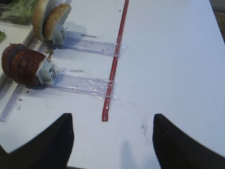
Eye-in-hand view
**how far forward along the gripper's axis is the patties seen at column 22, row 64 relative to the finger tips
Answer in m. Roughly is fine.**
0.18 metres

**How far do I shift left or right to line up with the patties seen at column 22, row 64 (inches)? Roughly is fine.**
Left 6 inches

